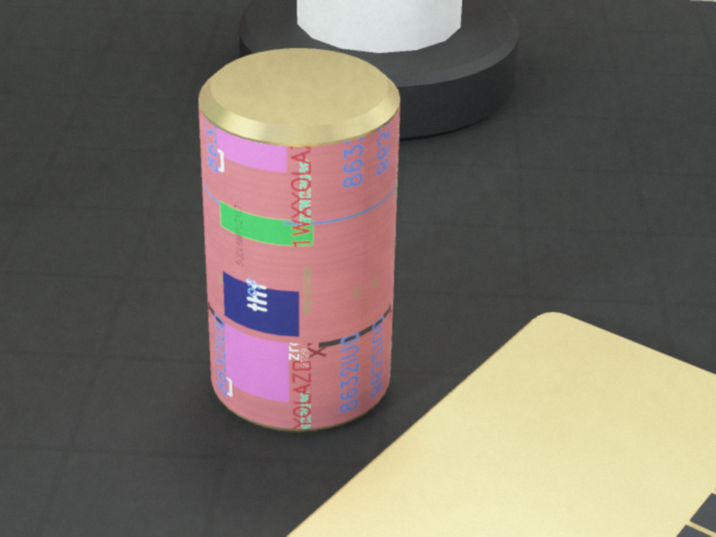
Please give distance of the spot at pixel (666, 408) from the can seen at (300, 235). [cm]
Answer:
14.8 centimeters
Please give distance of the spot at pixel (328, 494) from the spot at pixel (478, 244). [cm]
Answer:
17.2 centimeters
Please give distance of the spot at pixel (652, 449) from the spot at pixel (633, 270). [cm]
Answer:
13.2 centimeters
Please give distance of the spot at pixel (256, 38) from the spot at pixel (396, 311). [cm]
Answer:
19.9 centimeters
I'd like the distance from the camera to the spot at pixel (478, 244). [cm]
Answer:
63.2 centimeters
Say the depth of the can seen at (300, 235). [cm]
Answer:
47.4 centimeters
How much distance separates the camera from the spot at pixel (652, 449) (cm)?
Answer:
50.1 centimeters
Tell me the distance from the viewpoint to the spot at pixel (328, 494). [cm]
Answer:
49.7 centimeters
